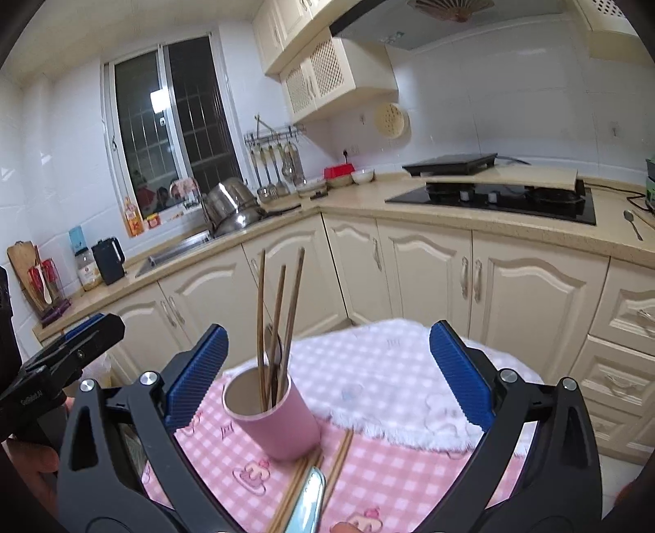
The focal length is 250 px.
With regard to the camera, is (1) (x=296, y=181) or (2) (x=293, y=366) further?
(1) (x=296, y=181)

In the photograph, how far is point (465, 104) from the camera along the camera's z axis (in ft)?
3.003

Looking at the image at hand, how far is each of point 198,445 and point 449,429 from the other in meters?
0.340

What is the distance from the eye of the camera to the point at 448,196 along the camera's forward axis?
2.712ft

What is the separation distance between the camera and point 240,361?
46.74 inches

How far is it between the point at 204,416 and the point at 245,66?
197.5cm

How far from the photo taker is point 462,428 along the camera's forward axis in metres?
0.210

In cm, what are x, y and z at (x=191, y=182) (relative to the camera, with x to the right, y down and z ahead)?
(-79.1, -39.7, 125.1)

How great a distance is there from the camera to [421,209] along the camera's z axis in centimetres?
76.7

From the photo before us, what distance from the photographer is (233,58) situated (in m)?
1.324

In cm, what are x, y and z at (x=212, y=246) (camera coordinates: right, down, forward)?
(-51.7, -2.7, 103.2)

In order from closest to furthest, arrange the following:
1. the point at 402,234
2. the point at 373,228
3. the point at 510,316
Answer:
1. the point at 510,316
2. the point at 402,234
3. the point at 373,228

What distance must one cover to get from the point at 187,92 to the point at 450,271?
189.6cm

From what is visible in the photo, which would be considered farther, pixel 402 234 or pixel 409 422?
pixel 402 234

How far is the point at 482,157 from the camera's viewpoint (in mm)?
742

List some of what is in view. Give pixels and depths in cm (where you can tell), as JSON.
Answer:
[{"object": "cup", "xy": [278, 422], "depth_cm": 20.1}, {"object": "flat chopsticks", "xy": [294, 486]}]

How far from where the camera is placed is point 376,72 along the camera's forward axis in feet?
3.547

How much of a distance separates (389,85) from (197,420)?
1547mm
